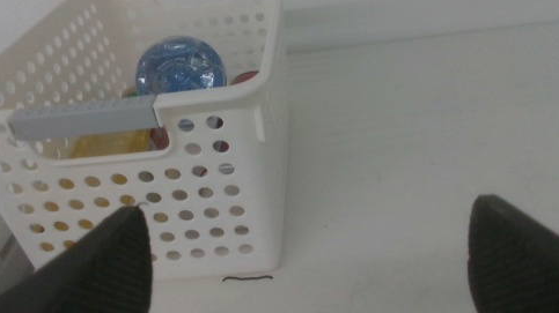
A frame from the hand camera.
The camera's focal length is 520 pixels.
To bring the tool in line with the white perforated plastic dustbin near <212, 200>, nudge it left.
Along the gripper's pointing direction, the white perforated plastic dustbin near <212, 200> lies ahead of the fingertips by 5in.
